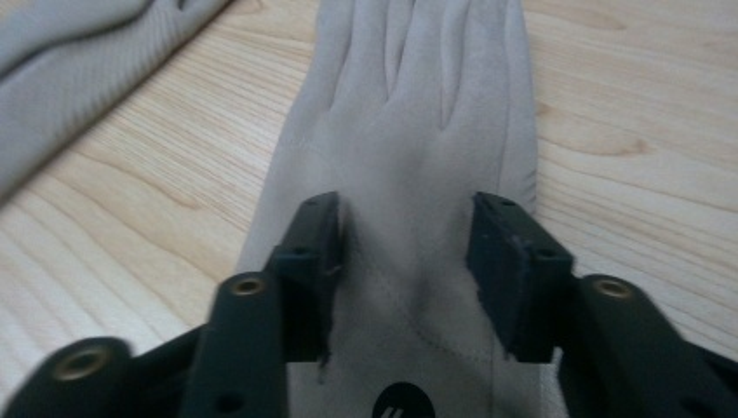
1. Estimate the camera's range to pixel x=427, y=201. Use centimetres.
Approximately 10.2 cm.
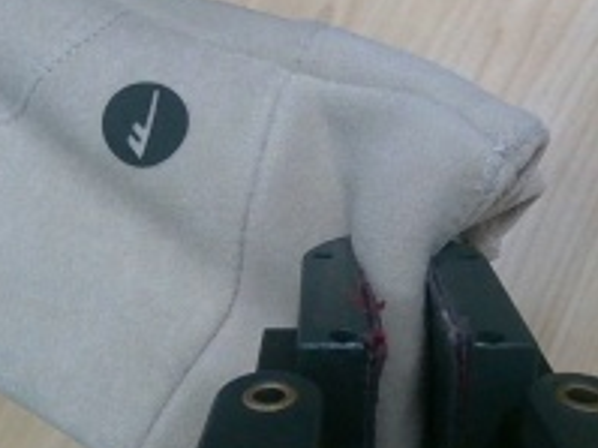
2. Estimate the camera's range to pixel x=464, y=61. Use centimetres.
Approximately 29.6 cm.
